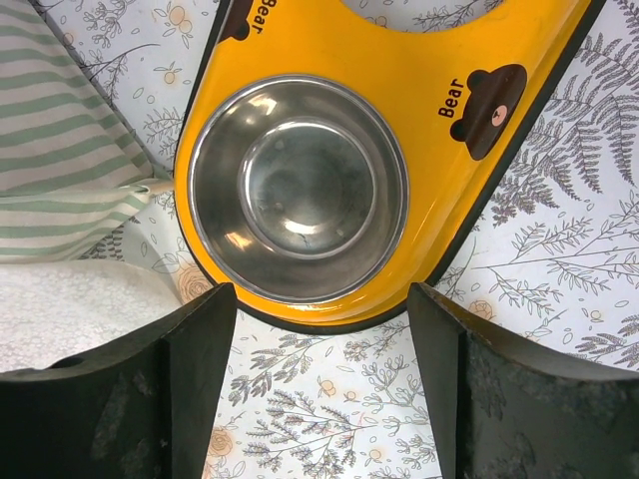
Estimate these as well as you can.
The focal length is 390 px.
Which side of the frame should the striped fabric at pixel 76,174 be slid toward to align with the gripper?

Right

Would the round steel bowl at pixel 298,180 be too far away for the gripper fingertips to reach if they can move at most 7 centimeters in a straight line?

Yes

